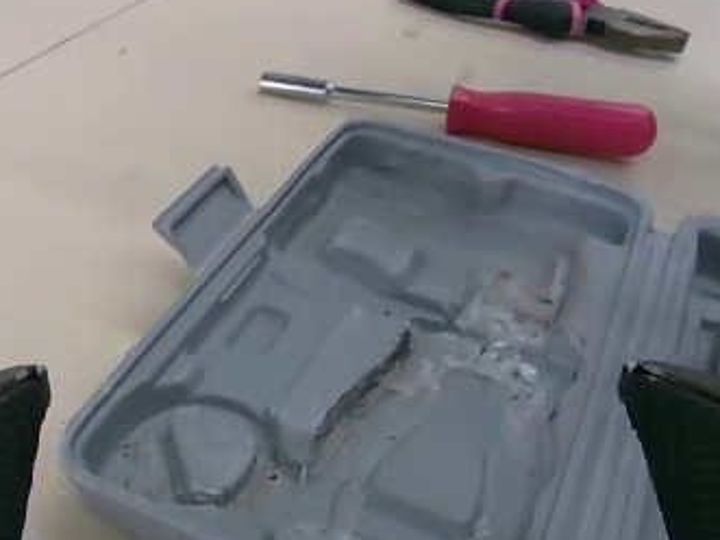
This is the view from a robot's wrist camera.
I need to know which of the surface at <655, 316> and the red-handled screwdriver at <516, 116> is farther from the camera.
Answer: the red-handled screwdriver at <516, 116>
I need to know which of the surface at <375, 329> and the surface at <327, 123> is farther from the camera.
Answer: the surface at <327, 123>
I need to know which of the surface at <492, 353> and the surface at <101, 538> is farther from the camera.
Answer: the surface at <492, 353>
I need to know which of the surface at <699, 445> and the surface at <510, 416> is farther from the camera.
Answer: the surface at <510, 416>
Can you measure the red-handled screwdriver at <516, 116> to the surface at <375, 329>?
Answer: 16 centimeters
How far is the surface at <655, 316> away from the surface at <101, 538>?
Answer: 17 centimeters
